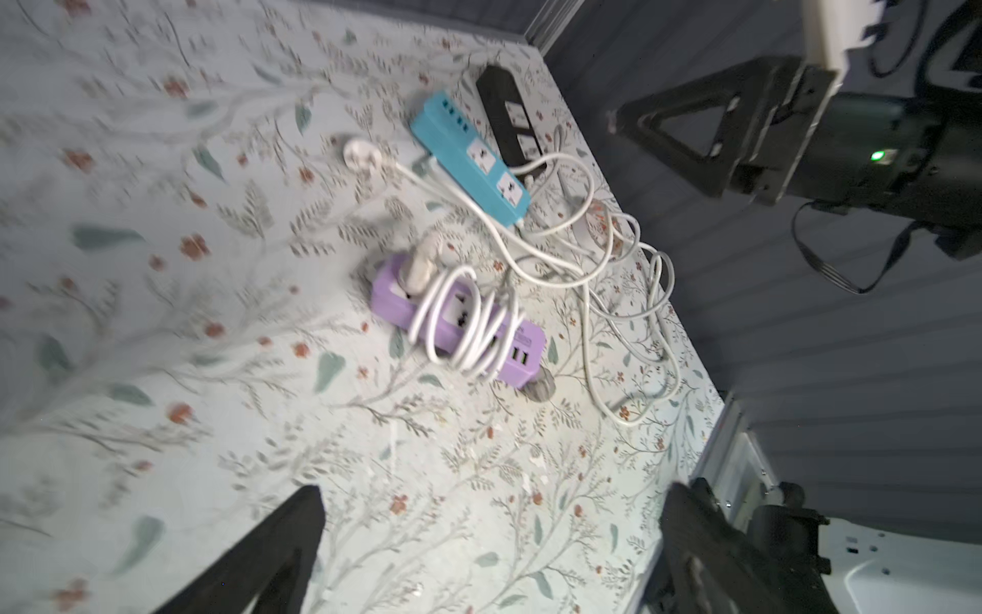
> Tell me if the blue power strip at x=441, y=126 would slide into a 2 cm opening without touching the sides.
no
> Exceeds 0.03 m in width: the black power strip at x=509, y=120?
yes
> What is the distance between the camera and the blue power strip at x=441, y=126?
I'd say 37.2 cm.
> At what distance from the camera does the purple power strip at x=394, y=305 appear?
28.9 cm, roughly.
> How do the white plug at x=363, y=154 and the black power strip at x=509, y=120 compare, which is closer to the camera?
Pretty sure it's the white plug.
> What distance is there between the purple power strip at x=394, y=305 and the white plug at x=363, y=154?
Around 14.7 cm.
